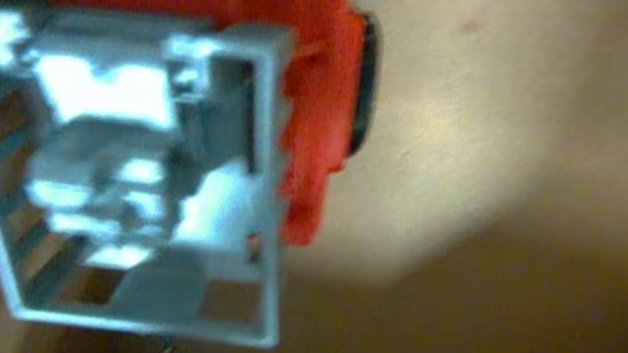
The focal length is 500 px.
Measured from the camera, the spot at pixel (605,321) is 158 millimeters away.
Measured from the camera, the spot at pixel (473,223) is 148 millimeters away.
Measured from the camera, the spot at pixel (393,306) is 161 millimeters away.
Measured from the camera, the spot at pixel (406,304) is 160 millimeters away.
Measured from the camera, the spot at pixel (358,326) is 165 millimeters away.
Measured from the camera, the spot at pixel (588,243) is 148 millimeters away.
